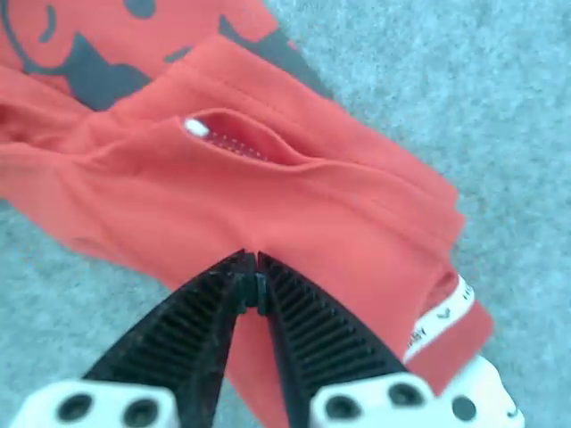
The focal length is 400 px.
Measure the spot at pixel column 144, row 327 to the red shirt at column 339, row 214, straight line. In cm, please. ~7.8 cm
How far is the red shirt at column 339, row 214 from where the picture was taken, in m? ~0.146 m
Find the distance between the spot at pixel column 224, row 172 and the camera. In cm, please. ~13.7 cm
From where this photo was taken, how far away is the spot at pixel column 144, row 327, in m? ~0.094 m
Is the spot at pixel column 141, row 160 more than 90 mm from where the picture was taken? yes
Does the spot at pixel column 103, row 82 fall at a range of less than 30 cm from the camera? yes
